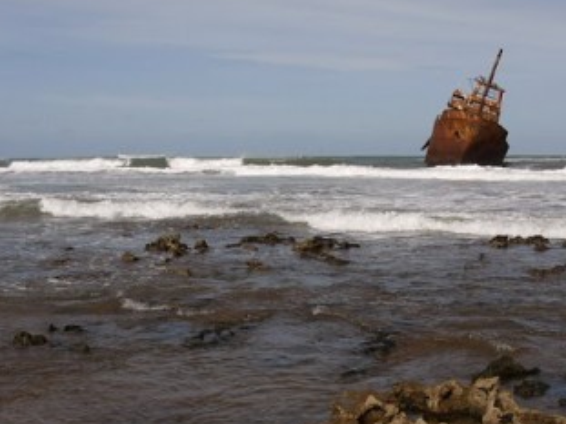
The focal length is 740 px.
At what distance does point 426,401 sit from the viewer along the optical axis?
403 cm

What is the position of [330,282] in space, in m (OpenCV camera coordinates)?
(0.66, 1.00, 10.49)

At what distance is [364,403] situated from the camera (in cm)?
388

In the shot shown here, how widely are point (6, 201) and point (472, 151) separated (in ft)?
79.8

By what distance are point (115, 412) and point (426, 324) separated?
3850mm

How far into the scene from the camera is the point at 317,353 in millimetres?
6804

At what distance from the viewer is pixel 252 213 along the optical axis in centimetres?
1986

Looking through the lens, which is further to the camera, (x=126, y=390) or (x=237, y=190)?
(x=237, y=190)

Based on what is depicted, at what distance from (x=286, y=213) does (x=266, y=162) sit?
38208 millimetres

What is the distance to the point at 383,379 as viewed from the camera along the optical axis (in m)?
6.04

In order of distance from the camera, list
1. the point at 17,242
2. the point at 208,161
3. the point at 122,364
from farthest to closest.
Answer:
the point at 208,161 > the point at 17,242 > the point at 122,364

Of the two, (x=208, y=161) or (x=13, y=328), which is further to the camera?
(x=208, y=161)

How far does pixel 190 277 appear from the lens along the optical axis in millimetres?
10912

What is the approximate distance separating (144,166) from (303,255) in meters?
42.0

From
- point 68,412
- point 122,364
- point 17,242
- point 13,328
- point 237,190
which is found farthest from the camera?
point 237,190

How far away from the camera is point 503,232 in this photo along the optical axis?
1599 centimetres

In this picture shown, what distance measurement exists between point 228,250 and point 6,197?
45.9 ft

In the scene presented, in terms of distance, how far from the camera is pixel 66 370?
627cm

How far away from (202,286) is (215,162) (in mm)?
46102

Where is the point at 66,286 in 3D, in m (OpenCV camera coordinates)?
(-3.03, 1.04, 10.20)

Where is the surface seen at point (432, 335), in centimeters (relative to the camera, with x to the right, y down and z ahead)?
(148, 123, 747)

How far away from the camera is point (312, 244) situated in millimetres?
13452

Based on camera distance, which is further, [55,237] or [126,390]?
[55,237]
